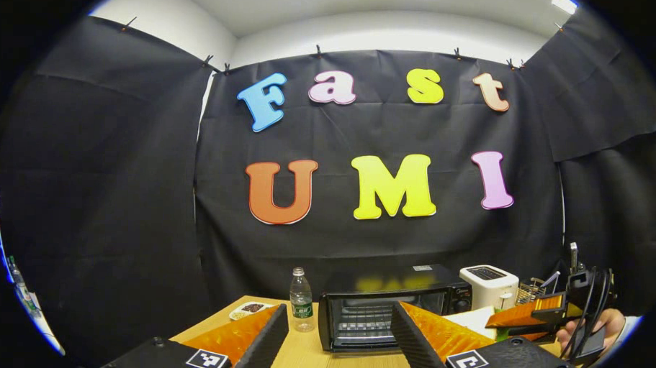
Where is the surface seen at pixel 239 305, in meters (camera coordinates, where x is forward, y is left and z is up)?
(0.664, 0.325, -0.476)

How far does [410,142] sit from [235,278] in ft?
3.334

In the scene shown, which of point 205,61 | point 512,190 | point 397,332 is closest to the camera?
point 397,332

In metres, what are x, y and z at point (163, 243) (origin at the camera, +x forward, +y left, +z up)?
(0.713, 0.657, -0.240)

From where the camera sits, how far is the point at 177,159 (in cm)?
84.2

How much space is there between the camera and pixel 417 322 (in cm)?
10.0

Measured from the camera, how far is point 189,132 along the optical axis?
91.1 cm

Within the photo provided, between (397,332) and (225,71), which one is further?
(225,71)

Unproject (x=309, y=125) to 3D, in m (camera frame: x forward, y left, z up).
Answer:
(0.990, 0.085, 0.296)

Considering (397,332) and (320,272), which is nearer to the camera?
(397,332)

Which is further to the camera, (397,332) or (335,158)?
(335,158)

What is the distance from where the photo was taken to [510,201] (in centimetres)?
78.1

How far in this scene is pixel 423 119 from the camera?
3.153 feet

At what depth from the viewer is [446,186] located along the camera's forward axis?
86.4 cm

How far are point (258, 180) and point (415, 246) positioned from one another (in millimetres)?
711

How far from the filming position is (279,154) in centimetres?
97.2

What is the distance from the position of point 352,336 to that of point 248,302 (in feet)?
1.550

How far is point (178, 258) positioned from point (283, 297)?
18.98 inches

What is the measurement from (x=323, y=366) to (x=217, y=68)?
1616mm

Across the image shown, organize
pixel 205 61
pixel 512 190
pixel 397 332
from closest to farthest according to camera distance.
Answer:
pixel 397 332 < pixel 512 190 < pixel 205 61

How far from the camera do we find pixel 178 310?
0.660 metres

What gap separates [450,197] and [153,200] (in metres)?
1.192

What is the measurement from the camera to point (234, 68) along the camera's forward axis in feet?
3.668
